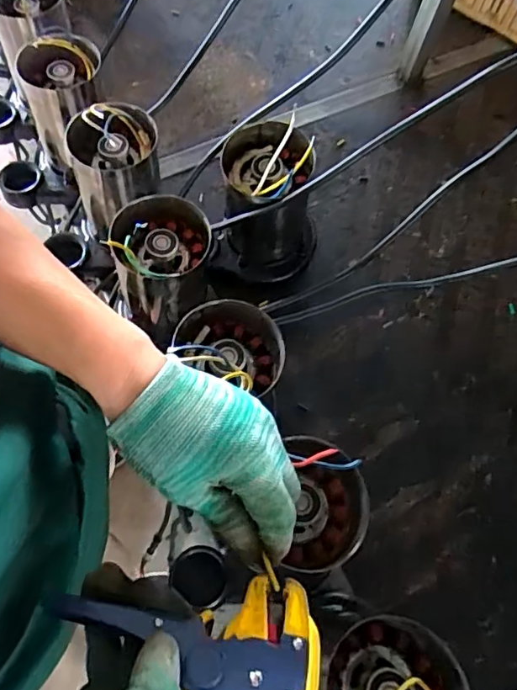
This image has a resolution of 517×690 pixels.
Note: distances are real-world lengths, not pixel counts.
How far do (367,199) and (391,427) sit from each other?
1.057ft

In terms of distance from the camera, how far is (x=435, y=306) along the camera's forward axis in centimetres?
67.0

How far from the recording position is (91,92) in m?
0.561

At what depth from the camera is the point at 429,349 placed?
0.648m

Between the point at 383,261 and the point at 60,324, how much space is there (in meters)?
0.471

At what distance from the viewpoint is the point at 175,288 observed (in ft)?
1.845

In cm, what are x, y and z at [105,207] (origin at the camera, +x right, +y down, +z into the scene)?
(-16.2, -14.6, 54.9)

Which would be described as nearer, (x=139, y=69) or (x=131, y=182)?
(x=131, y=182)

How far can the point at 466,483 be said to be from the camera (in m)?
0.595

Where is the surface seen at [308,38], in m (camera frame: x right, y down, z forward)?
(0.078, -0.479, 0.816)

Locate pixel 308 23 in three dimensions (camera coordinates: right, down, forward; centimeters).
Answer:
(7.8, -50.6, 82.1)

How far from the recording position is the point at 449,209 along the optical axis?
0.749 metres

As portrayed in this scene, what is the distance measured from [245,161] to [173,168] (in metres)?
0.194

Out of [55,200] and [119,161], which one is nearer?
[119,161]

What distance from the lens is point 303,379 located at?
2.011ft

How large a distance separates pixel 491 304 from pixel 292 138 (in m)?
0.324

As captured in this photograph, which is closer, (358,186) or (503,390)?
(503,390)

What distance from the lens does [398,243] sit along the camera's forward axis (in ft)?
2.278

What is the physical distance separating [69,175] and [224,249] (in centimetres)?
22.0

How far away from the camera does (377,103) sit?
797 mm

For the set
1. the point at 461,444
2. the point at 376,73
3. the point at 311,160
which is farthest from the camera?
the point at 376,73

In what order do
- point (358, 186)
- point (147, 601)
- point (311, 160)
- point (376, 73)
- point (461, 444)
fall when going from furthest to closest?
point (376, 73)
point (358, 186)
point (461, 444)
point (311, 160)
point (147, 601)
